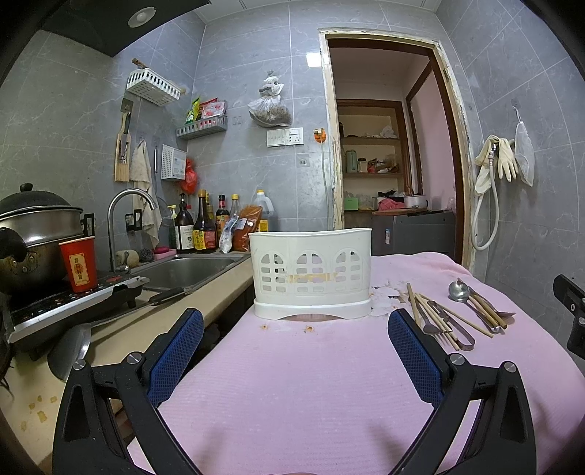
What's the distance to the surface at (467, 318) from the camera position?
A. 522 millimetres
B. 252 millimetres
B. 252 millimetres
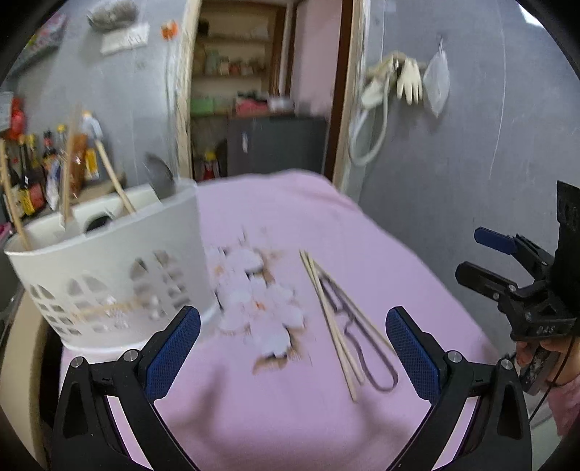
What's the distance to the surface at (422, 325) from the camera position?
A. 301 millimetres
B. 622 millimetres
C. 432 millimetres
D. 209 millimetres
D. 209 millimetres
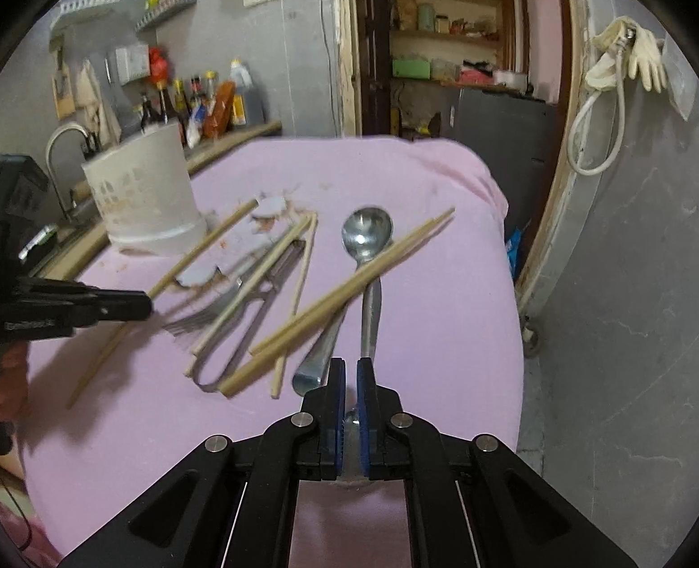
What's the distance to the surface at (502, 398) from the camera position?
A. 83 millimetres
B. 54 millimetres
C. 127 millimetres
C. 127 millimetres
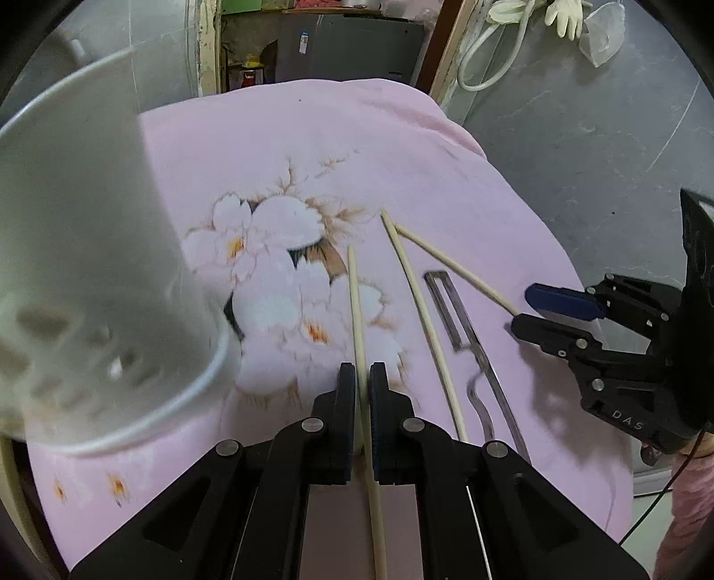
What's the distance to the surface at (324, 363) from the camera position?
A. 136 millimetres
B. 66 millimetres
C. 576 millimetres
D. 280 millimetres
A. 136 millimetres
